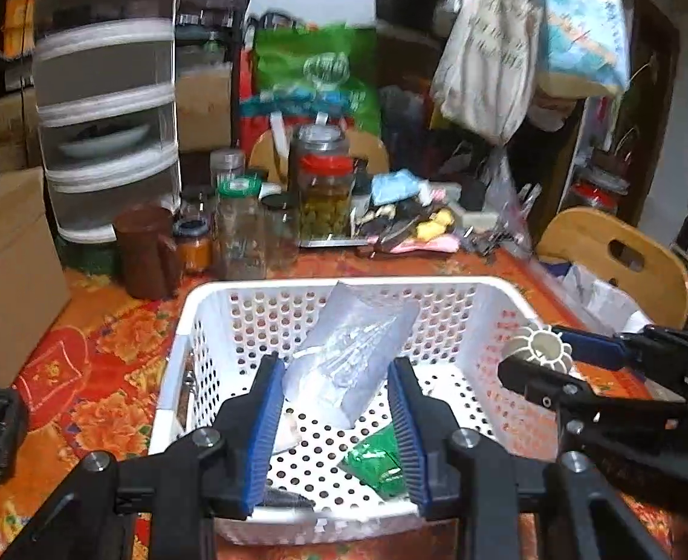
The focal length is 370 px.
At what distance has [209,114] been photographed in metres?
0.82

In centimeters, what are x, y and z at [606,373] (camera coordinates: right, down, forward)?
(36.9, 13.3, 41.9)

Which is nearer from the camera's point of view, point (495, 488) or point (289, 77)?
point (495, 488)

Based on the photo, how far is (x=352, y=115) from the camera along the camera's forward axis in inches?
39.59

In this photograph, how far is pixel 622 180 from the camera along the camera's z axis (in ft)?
5.56

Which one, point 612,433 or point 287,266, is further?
point 287,266

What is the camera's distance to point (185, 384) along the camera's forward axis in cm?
24.3

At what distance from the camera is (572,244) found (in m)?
0.72

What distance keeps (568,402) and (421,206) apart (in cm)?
57.8

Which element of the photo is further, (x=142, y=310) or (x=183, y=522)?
(x=142, y=310)

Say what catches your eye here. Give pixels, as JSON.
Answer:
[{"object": "clear plastic packet", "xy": [345, 356]}]

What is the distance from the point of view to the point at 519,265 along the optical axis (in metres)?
0.65

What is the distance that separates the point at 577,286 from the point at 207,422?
74.1 cm

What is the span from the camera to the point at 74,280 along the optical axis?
19.21 inches

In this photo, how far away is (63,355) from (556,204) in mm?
2458

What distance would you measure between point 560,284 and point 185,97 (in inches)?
36.18

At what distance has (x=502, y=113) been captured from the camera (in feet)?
2.44

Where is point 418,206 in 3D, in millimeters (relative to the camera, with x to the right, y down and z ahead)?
(136, -134, 667)
